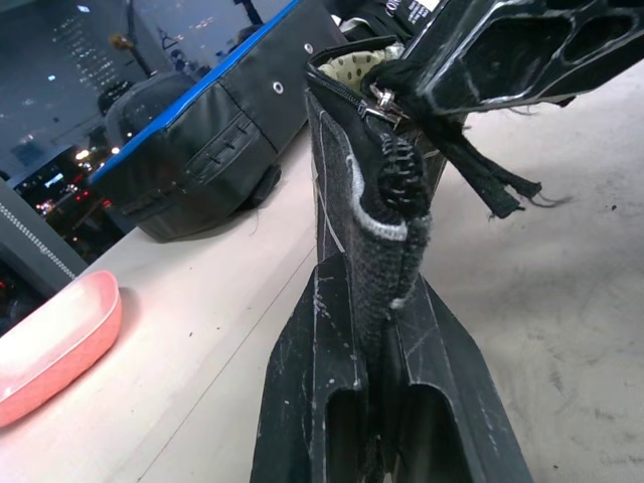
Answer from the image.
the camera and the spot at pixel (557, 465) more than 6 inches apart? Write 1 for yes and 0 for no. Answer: 0
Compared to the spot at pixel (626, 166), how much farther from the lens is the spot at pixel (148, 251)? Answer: Just about 11.0 inches.
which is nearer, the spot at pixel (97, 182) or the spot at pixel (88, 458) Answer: The nearer one is the spot at pixel (88, 458).
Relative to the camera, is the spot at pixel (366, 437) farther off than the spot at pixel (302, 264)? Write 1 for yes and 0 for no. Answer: 0
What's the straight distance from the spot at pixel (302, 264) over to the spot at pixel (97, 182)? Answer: Close to 11.7 inches.
